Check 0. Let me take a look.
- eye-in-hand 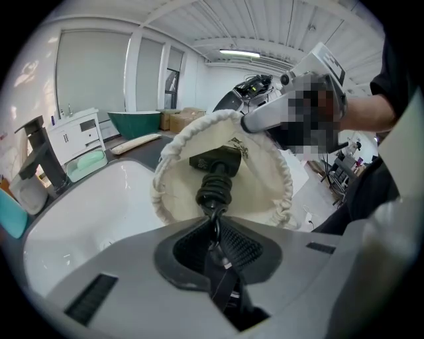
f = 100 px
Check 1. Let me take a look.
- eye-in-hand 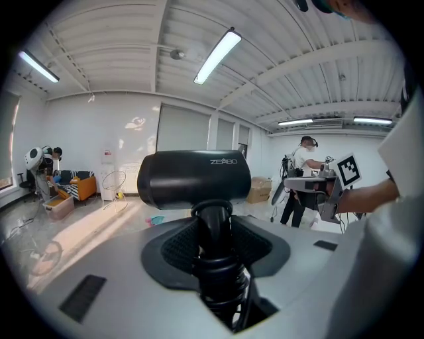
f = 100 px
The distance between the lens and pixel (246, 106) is 2741 mm.
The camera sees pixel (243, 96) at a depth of 2259 mm.
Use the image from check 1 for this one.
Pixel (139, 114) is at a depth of 1966 mm.
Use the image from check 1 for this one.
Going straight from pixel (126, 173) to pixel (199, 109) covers 2655 mm.
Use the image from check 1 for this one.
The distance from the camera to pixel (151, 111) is 2122 mm.
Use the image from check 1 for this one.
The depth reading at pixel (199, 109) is 2733 mm.
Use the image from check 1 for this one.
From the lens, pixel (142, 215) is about 1526 mm away.
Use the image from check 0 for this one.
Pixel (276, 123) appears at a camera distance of 93 mm.
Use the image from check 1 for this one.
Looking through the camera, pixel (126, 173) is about 1994 mm away.
